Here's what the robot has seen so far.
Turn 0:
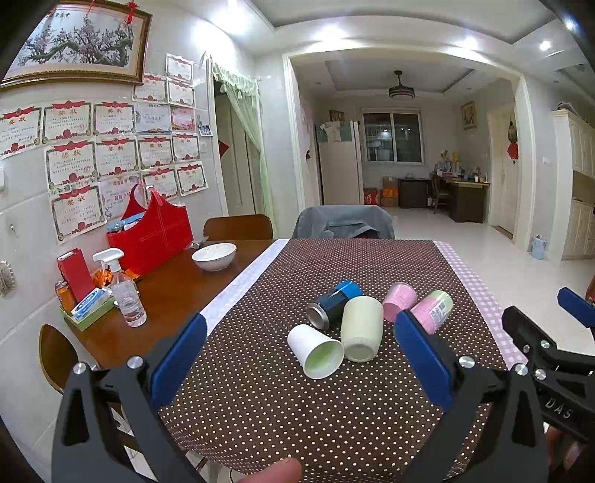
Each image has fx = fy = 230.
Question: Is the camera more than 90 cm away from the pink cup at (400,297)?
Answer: No

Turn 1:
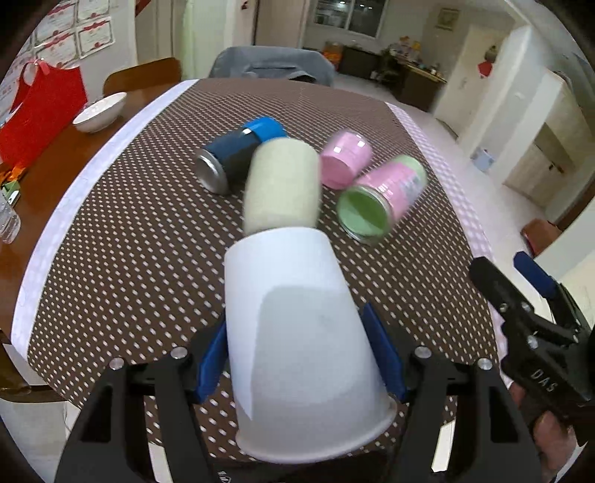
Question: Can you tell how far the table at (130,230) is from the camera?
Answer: Roughly 21.6 cm from the viewpoint.

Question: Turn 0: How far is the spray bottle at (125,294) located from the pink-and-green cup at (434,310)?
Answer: roughly 69.7 cm

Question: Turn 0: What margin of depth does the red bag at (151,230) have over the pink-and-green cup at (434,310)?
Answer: 47.6 cm, approximately.

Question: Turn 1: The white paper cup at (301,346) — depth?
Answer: Around 7.3 cm.

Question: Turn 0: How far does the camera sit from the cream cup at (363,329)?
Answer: Its depth is about 34.1 cm.

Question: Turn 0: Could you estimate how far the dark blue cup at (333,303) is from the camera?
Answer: About 42.9 cm from the camera.

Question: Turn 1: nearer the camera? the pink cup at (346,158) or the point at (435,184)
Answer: The pink cup at (346,158) is the nearer one.

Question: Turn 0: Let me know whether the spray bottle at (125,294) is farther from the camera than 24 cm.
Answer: Yes

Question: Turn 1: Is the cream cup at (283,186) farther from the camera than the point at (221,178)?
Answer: No

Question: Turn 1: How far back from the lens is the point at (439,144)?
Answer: Somewhere near 218.9 cm.

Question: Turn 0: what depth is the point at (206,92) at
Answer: The camera is 135.7 cm from the point at (206,92).

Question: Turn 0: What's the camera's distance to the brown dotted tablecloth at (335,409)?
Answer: Depth: 26.7 cm.

